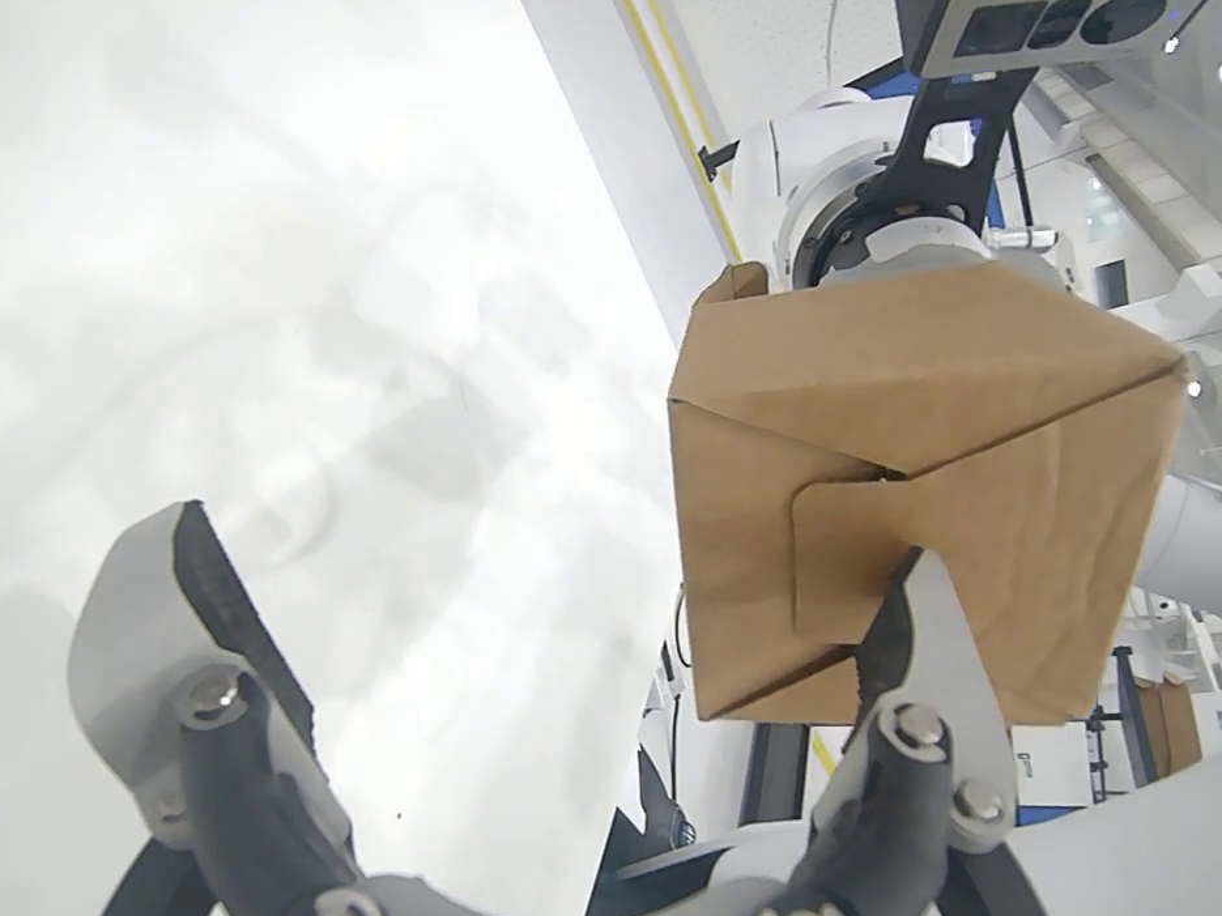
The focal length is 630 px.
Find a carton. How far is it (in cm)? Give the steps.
Position in the image: (918, 502)
Endpoints: (675, 491), (1156, 494)
Span in the image = √((1156 - 675)² + (494 - 491)²) = 481 px
Actual span ≈ 8.1 cm
Distance = focal length · actual span / span in the image = 630 · 8.1 / 481 = 10.6 cm
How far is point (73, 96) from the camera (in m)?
0.230
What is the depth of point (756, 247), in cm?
31.1
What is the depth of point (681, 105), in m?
2.568
